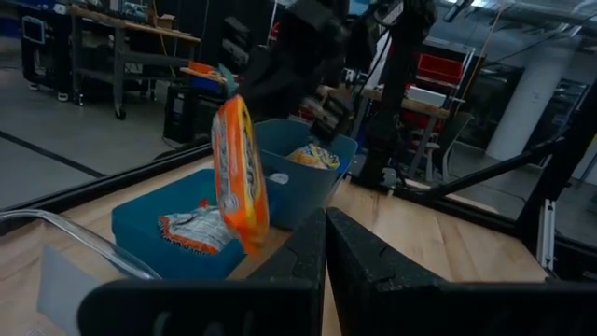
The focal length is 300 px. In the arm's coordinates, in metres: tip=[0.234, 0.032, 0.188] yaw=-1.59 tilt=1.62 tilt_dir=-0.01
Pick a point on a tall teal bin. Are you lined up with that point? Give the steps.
Tall teal bin: pixel (301, 195)
Going straight down, the gripper lands: below the picture
Offset right in the picture ≈ 0.023 m
Offset up in the picture ≈ 0.314 m
Picture right, in the arm's axes = (cos(yaw), sin(yaw)) = (cos(-1.59), sin(-1.59)) = (-0.019, -1.000)
Picture up, in the arm's axes = (-sin(yaw), cos(yaw)) = (1.000, -0.019)
Move = offset right × picture right + offset up × picture up = 0.023 × (-0.019, -1.000) + 0.314 × (1.000, -0.019) = (0.314, -0.029) m
New position = tip + move = (0.234, 0.032) + (0.314, -0.029) = (0.548, 0.003) m
Distance to move = √(0.314² + (-0.029)²) = 0.315 m
Lined up (within 0.02 m)? 0.315 ≥ 0.02, so no
